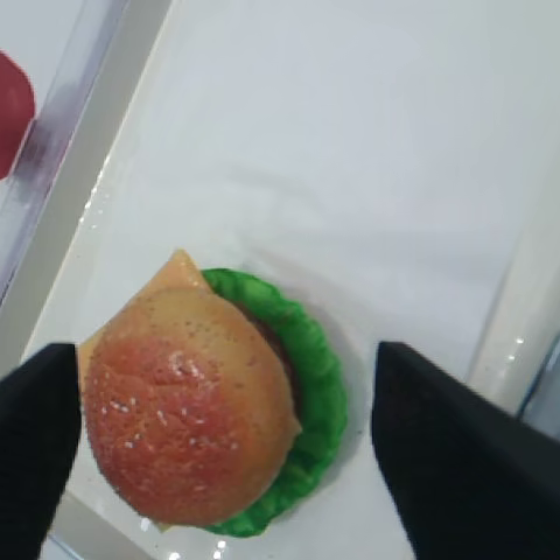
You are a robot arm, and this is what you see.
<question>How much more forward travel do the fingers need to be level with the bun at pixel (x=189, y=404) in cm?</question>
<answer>About 5.8 cm.</answer>
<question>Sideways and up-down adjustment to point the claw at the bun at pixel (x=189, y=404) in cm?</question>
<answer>1.2 cm left and 4.8 cm down.</answer>
